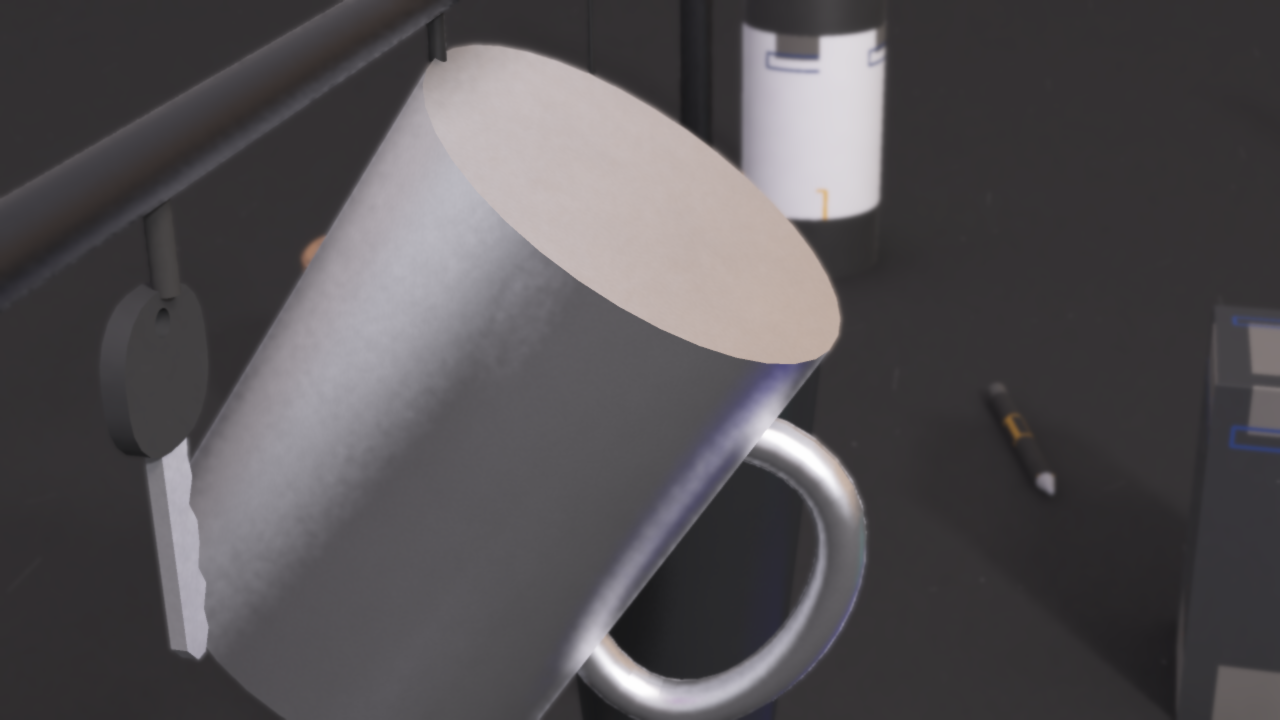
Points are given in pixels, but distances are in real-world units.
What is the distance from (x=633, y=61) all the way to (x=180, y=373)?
4.887 feet

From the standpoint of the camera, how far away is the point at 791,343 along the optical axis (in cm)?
32.9

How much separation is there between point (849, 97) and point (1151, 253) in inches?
9.33

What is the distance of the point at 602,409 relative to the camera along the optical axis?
1.024 feet

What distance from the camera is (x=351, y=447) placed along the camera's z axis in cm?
32.6

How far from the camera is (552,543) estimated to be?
328 mm

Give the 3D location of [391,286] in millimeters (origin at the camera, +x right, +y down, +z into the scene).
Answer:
(-42, -12, 318)

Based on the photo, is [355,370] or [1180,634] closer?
[355,370]

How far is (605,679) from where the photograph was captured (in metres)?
0.377

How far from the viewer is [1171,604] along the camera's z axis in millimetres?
808

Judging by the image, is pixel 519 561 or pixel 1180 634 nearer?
pixel 519 561

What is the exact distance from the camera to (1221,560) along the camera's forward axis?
69.5 centimetres

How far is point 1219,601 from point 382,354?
18.56 inches

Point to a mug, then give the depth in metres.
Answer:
(516,414), 0.313 metres

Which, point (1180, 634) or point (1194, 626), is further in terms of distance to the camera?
point (1180, 634)

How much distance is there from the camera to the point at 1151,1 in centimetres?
191.2

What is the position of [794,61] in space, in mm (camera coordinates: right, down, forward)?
(93, -180, 1130)

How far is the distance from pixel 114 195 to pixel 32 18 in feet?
5.960
